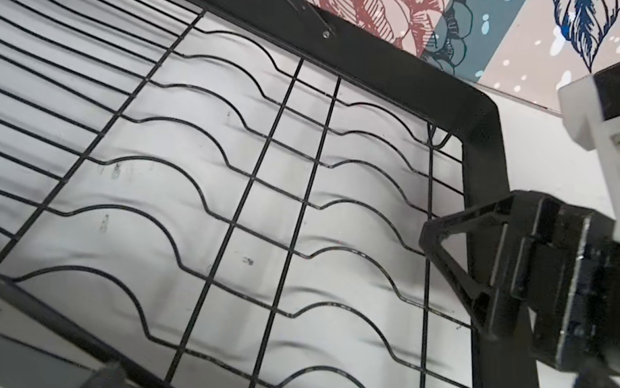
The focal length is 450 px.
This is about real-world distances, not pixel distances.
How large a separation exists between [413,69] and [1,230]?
11.71 inches

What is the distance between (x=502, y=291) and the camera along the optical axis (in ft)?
0.693

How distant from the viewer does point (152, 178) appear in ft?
0.930

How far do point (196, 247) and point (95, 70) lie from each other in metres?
0.148

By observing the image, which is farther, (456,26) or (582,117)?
(456,26)

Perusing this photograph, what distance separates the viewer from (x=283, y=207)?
0.304 metres

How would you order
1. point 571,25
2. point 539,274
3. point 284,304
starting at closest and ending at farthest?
point 539,274
point 284,304
point 571,25

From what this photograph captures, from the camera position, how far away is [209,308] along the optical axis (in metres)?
0.258

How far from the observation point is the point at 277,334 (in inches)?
10.41

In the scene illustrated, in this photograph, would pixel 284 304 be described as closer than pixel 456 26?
Yes

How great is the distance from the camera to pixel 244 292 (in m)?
0.267

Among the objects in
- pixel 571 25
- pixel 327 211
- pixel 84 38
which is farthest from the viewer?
pixel 571 25

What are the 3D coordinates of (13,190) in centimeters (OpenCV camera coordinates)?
(-15.6, -0.4, 25.7)

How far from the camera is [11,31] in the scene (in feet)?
1.047

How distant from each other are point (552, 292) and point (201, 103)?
10.04 inches

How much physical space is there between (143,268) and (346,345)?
0.392 ft

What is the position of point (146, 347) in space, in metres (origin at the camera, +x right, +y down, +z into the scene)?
(-0.078, 0.068, 0.243)

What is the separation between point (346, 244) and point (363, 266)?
0.017 metres

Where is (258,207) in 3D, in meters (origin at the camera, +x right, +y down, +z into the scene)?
(-0.031, 0.006, 0.297)

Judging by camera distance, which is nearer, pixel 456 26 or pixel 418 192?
pixel 418 192

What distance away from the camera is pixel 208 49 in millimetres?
378

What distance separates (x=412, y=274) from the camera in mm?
315
